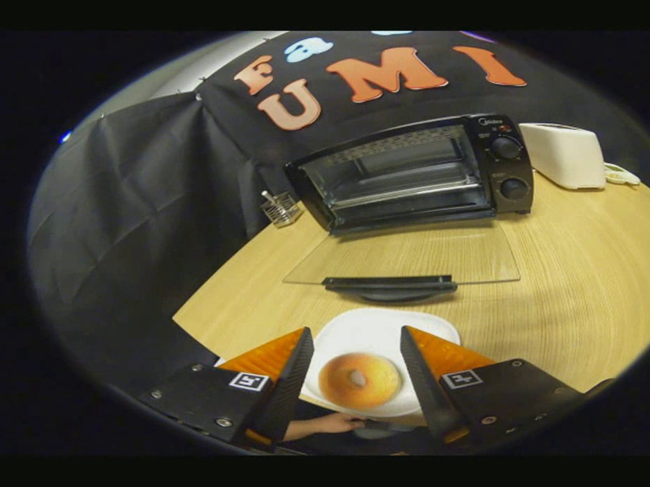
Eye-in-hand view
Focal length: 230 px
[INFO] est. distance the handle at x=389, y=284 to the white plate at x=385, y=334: 63 millimeters
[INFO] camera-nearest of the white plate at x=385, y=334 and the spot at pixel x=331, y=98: the white plate at x=385, y=334
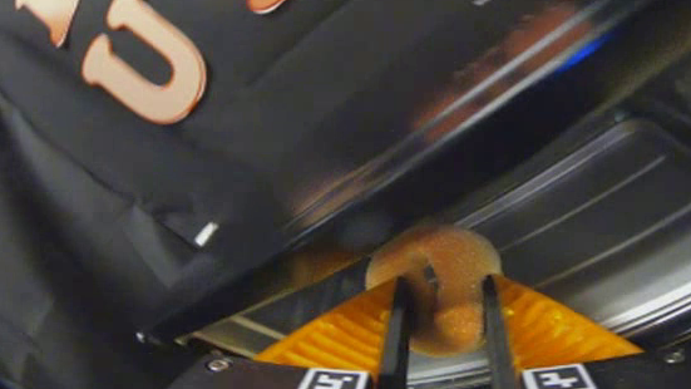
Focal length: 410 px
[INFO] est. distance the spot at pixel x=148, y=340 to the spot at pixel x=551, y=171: 301 millimeters
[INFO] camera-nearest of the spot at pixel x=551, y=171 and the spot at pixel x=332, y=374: the spot at pixel x=332, y=374
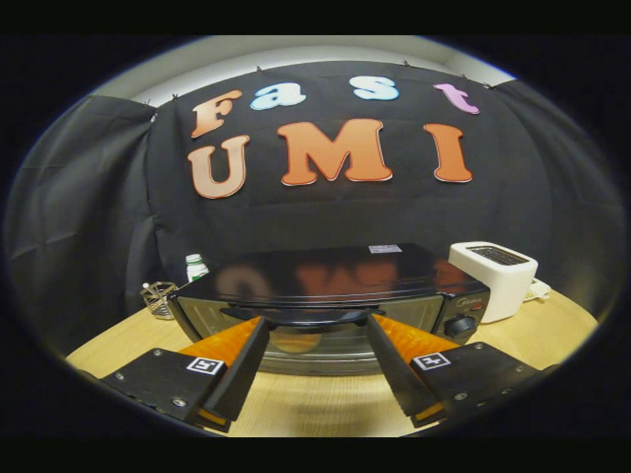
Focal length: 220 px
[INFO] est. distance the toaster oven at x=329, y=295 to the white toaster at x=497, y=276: 342 millimeters
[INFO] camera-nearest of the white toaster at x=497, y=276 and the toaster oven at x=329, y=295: the toaster oven
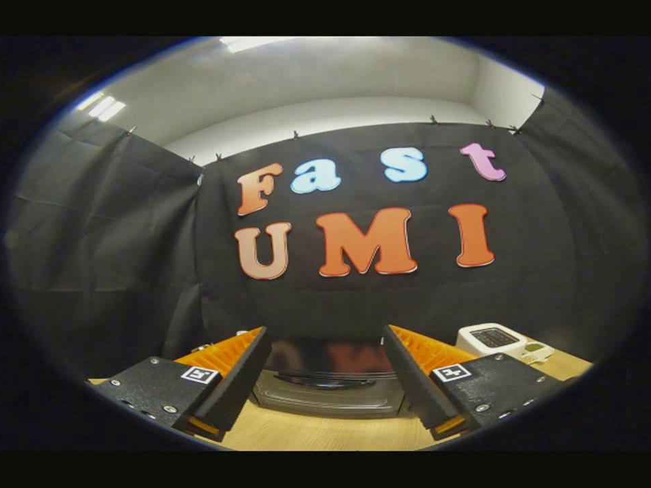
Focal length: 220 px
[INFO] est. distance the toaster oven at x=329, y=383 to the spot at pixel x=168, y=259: 1098 millimeters
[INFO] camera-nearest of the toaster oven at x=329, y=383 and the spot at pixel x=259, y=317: the toaster oven at x=329, y=383
